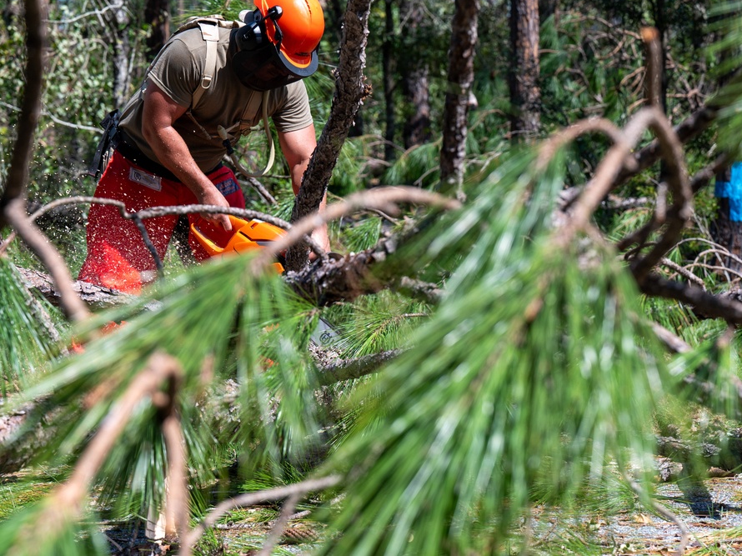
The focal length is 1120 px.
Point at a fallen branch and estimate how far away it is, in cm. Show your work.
Pixel: (96, 454)
Endpoints: (26, 551), (167, 356)
Span in pixels = √((167 − 26)² + (551 − 356)²) = 241 px
Physical span ≈ 32.5 cm
Distance from the camera = focal length × physical span / span in pixels = 1120 × 32.5 / 241 = 151.0 cm
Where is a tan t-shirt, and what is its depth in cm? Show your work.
Pixel: (213, 101)
Endpoints: (136, 92), (309, 111)
Span in pixels = √((309 − 136)² + (111 − 92)²) = 174 px
Physical span ≈ 49.5 cm
Distance from the camera = focal length × physical span / span in pixels = 1120 × 49.5 / 174 = 318.6 cm
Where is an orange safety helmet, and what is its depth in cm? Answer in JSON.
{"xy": [293, 25], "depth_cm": 298.9}
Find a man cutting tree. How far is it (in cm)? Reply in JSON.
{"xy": [206, 128], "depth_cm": 325.0}
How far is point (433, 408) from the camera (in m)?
1.56
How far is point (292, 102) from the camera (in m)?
3.31
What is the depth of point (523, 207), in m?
1.62
